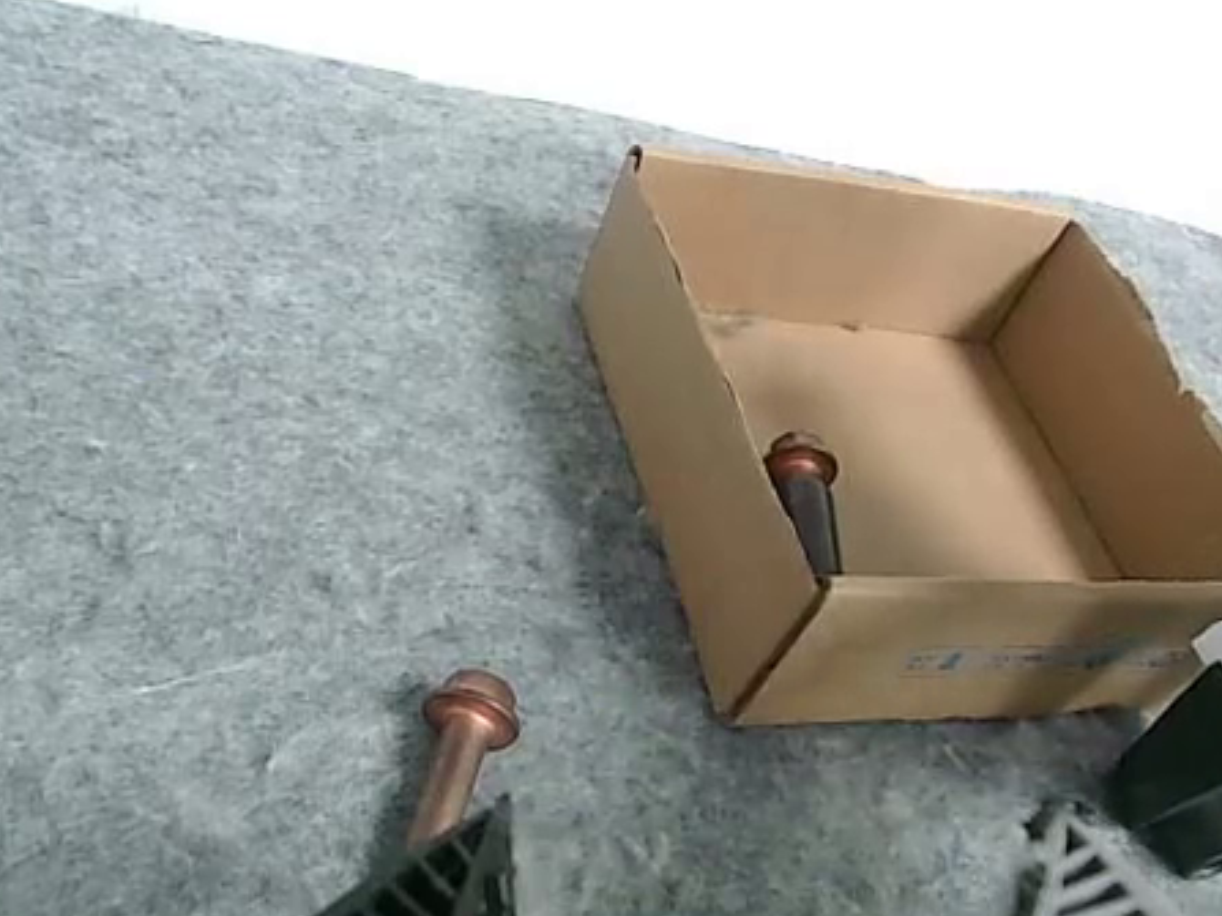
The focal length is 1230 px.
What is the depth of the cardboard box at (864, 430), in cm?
34.3
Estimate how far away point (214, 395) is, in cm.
29.6
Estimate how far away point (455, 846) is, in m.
0.119
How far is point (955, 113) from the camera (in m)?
0.456
